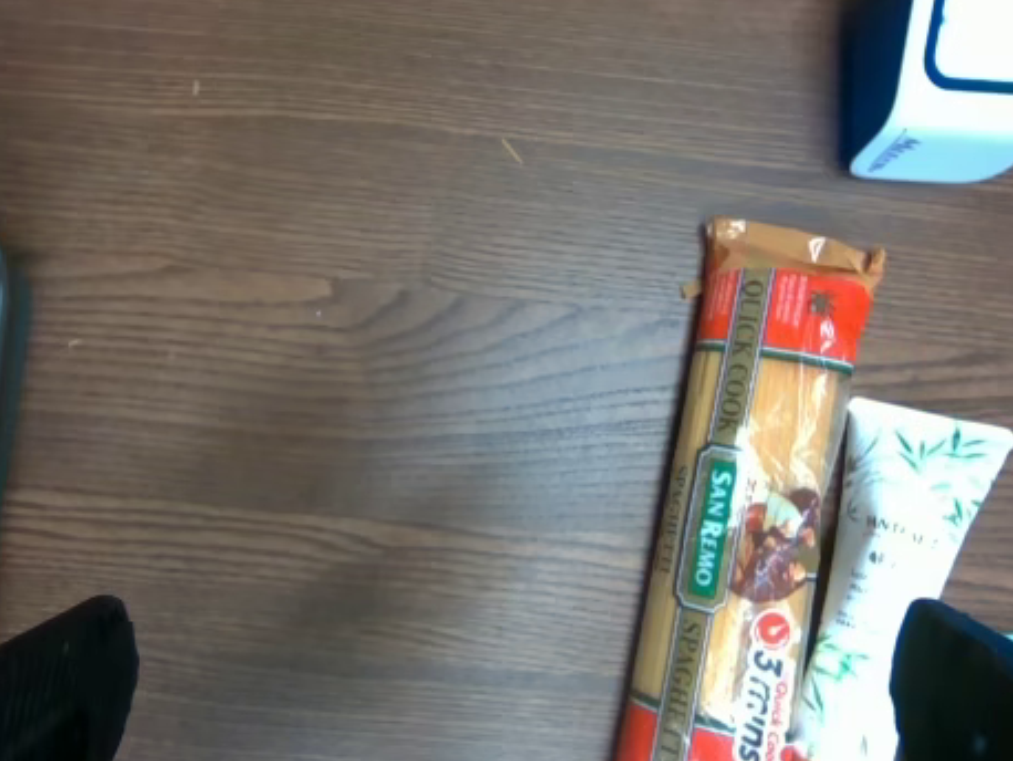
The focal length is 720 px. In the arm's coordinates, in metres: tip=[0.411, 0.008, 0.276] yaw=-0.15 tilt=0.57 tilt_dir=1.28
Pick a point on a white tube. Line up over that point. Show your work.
White tube: pixel (923, 456)
Going straight down, the gripper lands at: (454, 505)
Error right in the image: about 0.234 m
Error up in the image: about 0.027 m
Image right, in the arm's axes = (cos(yaw), sin(yaw)) = (cos(-0.15), sin(-0.15)) = (0.989, -0.149)
Image up, in the arm's axes = (-sin(yaw), cos(yaw)) = (0.149, 0.989)
Move = error right * image right + error up * image up = 0.234 * (0.989, -0.149) + 0.027 * (0.149, 0.989) = (0.235, -0.008) m
Target = tip + move = (0.411, 0.008) + (0.235, -0.008) = (0.646, 0.000) m
Distance to move = sqrt(0.235^2 + (-0.008)^2) = 0.235 m
Already lined up (within 0.02 m)? 0.235 >= 0.02, so no
